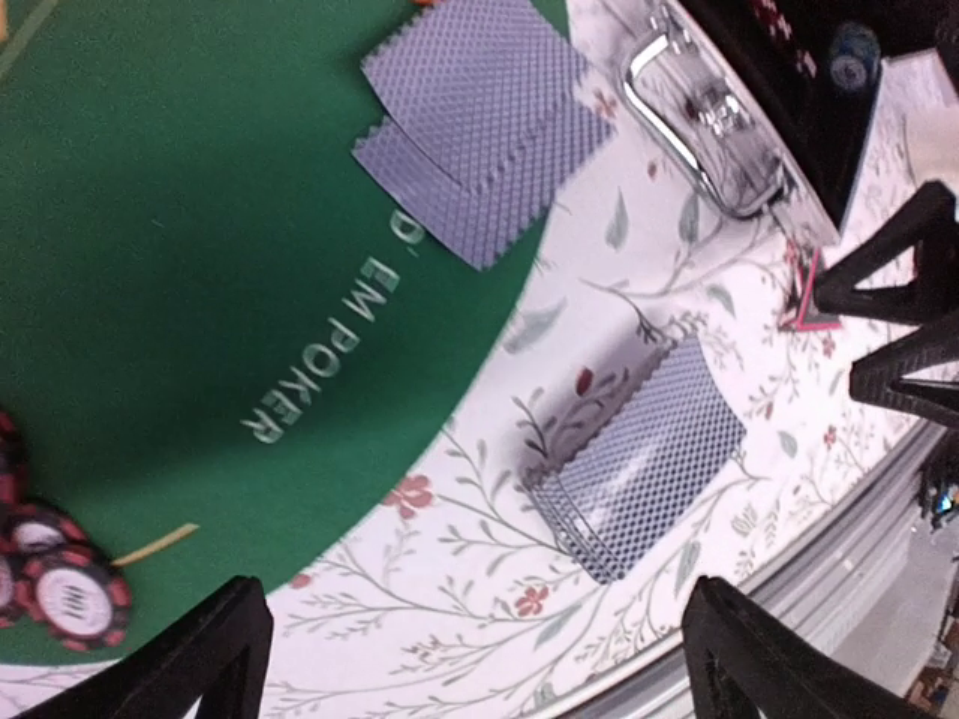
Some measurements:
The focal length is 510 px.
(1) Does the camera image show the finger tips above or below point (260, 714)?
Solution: above
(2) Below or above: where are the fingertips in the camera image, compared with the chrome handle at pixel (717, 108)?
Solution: below
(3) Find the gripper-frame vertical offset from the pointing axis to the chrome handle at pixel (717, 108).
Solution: up by 10.3 cm
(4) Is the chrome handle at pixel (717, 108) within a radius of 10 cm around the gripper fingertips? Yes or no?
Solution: no
